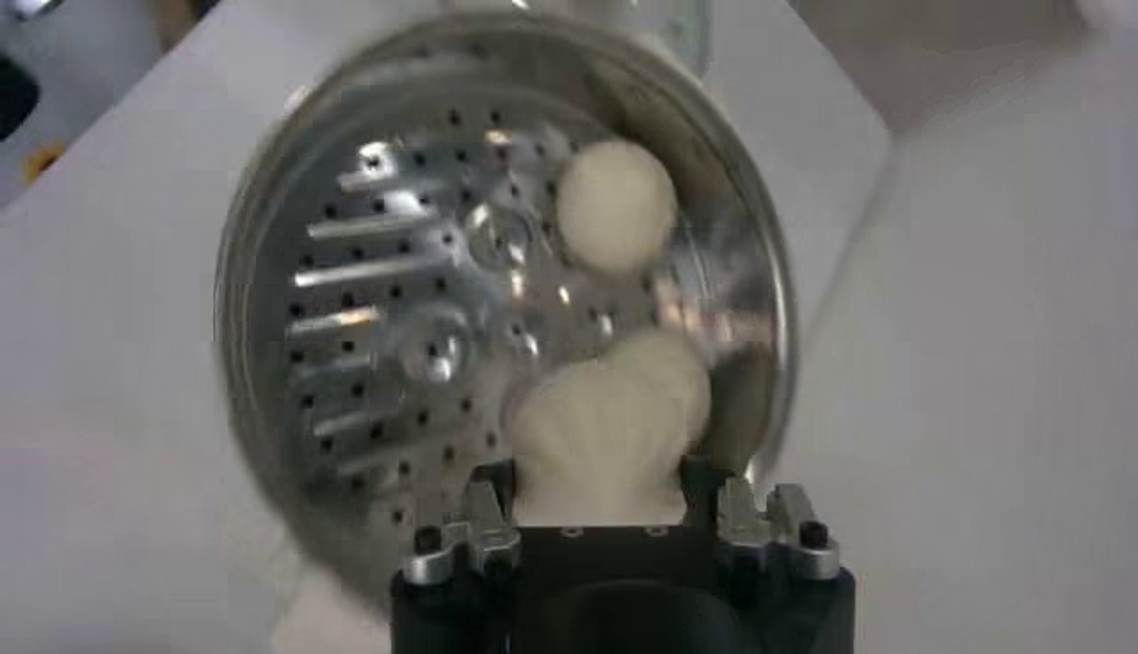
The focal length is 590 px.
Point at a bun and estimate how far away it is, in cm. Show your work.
Position in the image: (617, 201)
Edge pixels: (583, 263), (646, 152)
Span in the image = √((646 - 583)² + (263 - 152)²) = 128 px
Real span ≈ 7.1 cm
Depth = focal length · real span / span in the image = 590 · 7.1 / 128 = 32.7 cm
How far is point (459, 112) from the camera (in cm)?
33.1
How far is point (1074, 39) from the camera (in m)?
0.619
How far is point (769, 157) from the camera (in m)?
0.636
